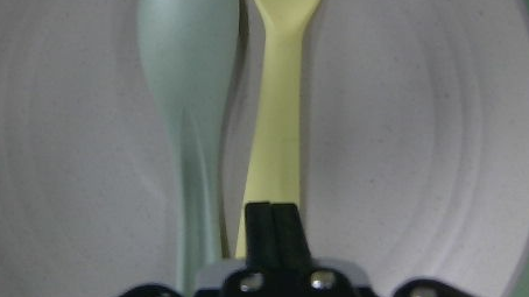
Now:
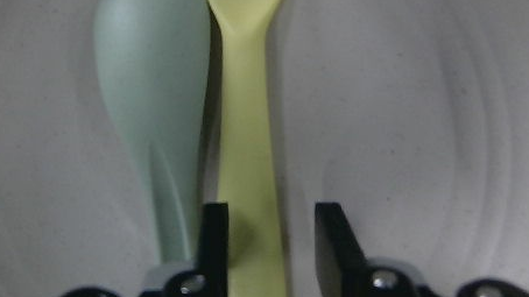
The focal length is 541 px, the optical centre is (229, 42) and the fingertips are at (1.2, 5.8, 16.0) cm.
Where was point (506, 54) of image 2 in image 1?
[485, 66]
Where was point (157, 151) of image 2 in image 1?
[189, 116]
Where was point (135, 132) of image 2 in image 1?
[170, 98]
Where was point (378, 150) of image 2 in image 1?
[368, 139]
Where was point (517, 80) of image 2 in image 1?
[492, 90]
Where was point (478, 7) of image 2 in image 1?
[466, 25]
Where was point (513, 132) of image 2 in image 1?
[484, 133]
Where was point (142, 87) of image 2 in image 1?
[176, 61]
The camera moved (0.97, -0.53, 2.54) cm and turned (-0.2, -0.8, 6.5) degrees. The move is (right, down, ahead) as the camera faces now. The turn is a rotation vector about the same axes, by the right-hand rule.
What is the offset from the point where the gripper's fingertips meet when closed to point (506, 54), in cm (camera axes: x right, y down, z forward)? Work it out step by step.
Match in image 1: (485, 66)
Lens distortion: small
Without the rotation = (485, 66) rotated by (0.2, 0.8, -6.5) degrees = (495, 35)
Parallax in y = 35 − 54 = -19 px
Pixels from centre = 35 − 42 = -7 px
Depth = (focal length × move down − pixels from centre × move ahead) ÷ parallax = (541 × (-0.53) − (-7) × 2.54) ÷ (-19) = (-286.73 − (-17.78)) ÷ (-19) = -268.95 ÷ (-19) = 14.2 cm
Right of the camera = (x − centre x) × depth ÷ focal length = (506 − 229) × 14.2 ÷ 541 = 7.3 cm
Down from the camera = (y − centre y) × depth ÷ focal length = (54 − 42) × 14.2 ÷ 541 = 0.3 cm
From the fingertips = (right, down, depth) − fingertips = (7.3, 0.3, 14.2) − (1.2, 5.8, 16.0) = (6.1, -5.5, -1.8) cm
If I closed now, would that point be between the fingertips? no
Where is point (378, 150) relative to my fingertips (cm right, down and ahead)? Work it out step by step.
Match in image 1: (368, 139)
Lens distortion: small
Without the rotation = (368, 139) rotated by (0.2, 0.8, -6.5) degrees = (386, 121)
Parallax in y = 121 − 150 = -29 px
Pixels from centre = 121 − 42 = 79 px
Depth = (focal length × move down − pixels from centre × move ahead) ÷ parallax = (541 × (-0.53) − 79 × 2.54) ÷ (-29) = (-286.73 − 200.66) ÷ (-29) = -487.39 ÷ (-29) = 16.8 cm
Right of the camera = (x − centre x) × depth ÷ focal length = (378 − 229) × 16.8 ÷ 541 = 4.6 cm
Down from the camera = (y − centre y) × depth ÷ focal length = (150 − 42) × 16.8 ÷ 541 = 3.4 cm
From the fingertips = (right, down, depth) − fingertips = (4.6, 3.4, 16.8) − (1.2, 5.8, 16.0) = (3.4, -2.4, 0.8) cm
If I closed now, would that point be between the fingertips? no
